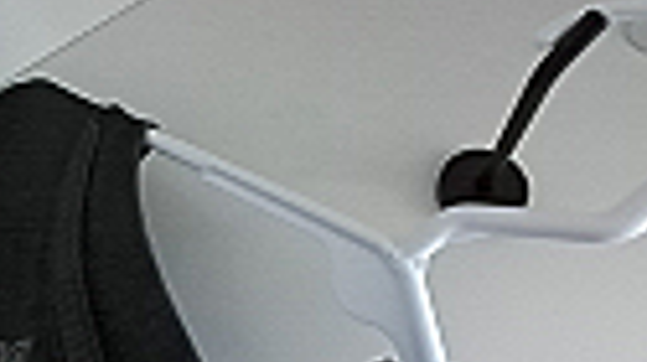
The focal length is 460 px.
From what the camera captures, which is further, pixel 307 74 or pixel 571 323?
pixel 307 74

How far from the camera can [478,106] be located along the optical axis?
24.7cm

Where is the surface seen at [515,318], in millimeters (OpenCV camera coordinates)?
(86, 62, 206)

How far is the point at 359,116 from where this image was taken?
25.0 centimetres

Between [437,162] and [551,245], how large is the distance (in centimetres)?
6.6

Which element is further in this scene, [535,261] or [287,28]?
[287,28]

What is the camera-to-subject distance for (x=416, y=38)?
0.876ft

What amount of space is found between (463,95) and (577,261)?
10.1 centimetres

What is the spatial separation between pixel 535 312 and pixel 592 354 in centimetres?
2.9

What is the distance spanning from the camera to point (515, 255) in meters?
0.22

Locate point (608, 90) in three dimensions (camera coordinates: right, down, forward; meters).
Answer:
(0.154, -0.049, 0.249)

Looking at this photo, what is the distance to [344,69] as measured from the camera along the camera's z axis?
10.33 inches

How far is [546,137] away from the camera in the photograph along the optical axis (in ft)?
0.79

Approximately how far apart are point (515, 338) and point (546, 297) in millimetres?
23

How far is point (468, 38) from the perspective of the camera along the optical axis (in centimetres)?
26.5

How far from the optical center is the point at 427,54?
262mm

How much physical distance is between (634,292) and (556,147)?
3.10 inches

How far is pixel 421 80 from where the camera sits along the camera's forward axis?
0.26m

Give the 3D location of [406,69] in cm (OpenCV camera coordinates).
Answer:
(4.6, -6.2, 25.9)

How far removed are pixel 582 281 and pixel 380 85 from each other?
13.9 cm
